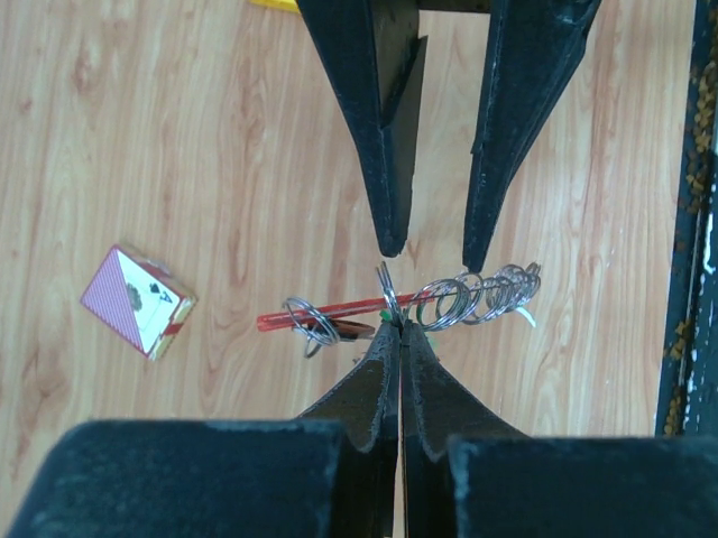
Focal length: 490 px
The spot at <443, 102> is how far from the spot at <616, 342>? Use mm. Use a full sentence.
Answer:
The distance of the spot at <616, 342> from the spot at <443, 102> is about 242 millimetres.
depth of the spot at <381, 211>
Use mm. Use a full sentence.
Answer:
The spot at <381, 211> appears at a camera distance of 135 millimetres.
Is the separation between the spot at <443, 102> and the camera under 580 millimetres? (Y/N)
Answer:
Y
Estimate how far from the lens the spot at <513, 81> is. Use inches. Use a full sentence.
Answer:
From where the picture was taken, the spot at <513, 81> is about 4.0 inches away.
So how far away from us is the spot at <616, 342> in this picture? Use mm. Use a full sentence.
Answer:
From the viewpoint of this photo, the spot at <616, 342> is 360 millimetres away.
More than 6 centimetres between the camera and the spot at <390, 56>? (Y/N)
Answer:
Y
